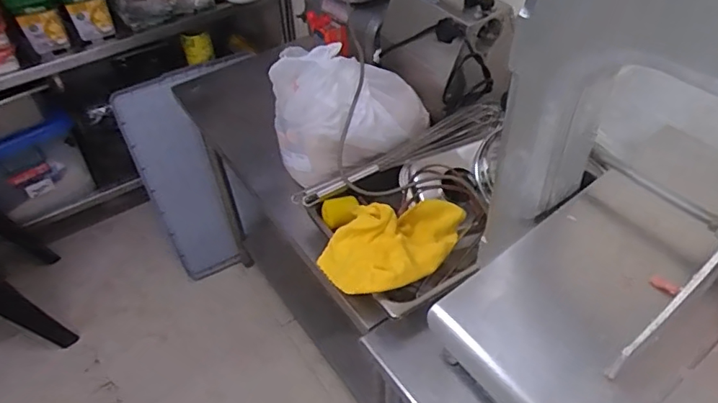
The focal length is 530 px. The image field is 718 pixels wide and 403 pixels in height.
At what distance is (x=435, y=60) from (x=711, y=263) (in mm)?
760

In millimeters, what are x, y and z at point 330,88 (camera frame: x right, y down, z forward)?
(-55, -218, 1032)

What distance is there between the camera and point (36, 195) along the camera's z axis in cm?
214.8

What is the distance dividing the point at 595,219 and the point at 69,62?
1956mm

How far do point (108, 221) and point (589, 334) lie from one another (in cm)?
238.2

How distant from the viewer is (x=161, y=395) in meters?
1.857

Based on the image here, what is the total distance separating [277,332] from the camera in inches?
77.57

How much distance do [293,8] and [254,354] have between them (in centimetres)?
136.5

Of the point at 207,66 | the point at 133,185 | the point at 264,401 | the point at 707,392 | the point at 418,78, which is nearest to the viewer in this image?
the point at 707,392

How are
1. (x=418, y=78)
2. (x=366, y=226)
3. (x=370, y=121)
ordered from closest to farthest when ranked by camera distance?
(x=366, y=226) → (x=370, y=121) → (x=418, y=78)

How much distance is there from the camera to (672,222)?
1.811 ft

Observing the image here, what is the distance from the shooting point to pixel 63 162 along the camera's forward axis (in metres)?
2.121

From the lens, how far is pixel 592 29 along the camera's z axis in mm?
417

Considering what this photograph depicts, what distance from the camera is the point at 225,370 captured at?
6.255ft

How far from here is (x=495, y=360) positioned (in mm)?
492

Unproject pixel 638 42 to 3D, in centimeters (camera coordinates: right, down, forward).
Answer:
(20.5, -11.7, 39.2)

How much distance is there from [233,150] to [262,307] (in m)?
0.635

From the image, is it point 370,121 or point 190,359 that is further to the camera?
point 190,359

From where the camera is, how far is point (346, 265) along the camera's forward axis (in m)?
0.933

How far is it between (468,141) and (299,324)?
3.720ft

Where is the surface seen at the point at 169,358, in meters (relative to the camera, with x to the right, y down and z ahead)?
(-0.695, 0.576, 1.961)

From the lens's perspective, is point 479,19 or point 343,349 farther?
point 343,349
